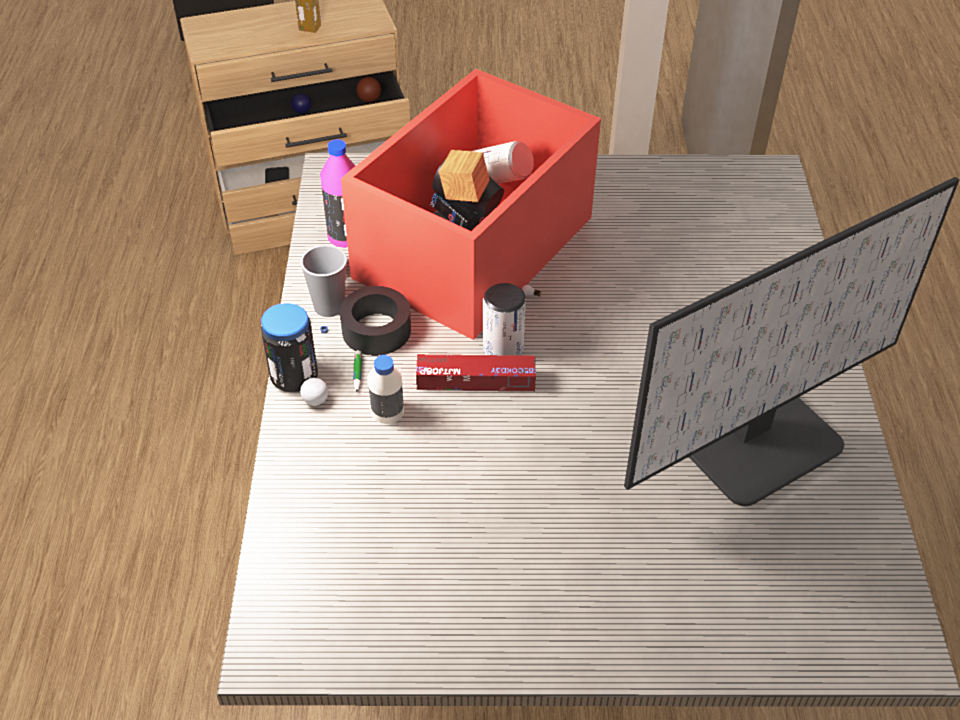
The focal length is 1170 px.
1. am i right that the spot at (747, 54) is further from camera than the ball near (314, 391)
Reply YES or NO.
YES
2. Measure the straight-line distance from the can near (504, 320) to the ball near (314, 391). Tell me briefly.
Just about 32 cm.
3. Please estimate how far the spot at (351, 220) lies from the bottle near (385, 391). Tell me briefly.
Close to 33 cm.
4. What distance is the spot at (69, 626) from the camera at? Tell me briefly.
Estimated at 247 cm.
5. Please compute the straight-line distance between the spot at (276, 665) and the spot at (691, 417). Answer in a sentence.
It's about 65 cm.
